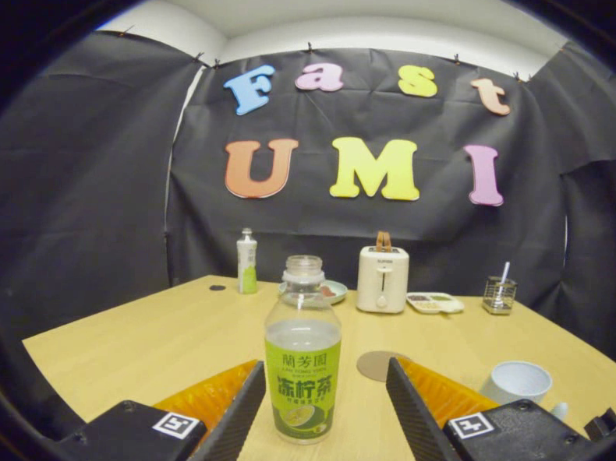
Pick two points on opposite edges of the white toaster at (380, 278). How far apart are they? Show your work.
True span ≈ 11.9 cm
Edge pixels: (357, 277), (407, 281)
Span in pixels = √((407 - 357)² + (281 - 277)²) = 50 px
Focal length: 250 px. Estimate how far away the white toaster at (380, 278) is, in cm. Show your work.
Depth = focal length × true span / span in pixels = 250 × 11.9 / 50 = 59.5 cm
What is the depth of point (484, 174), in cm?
80.0
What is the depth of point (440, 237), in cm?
84.5
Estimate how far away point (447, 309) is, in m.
0.567
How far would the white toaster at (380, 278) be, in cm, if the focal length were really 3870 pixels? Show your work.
Depth = focal length × true span / span in pixels = 3870 × 11.9 / 50 = 921.1 cm
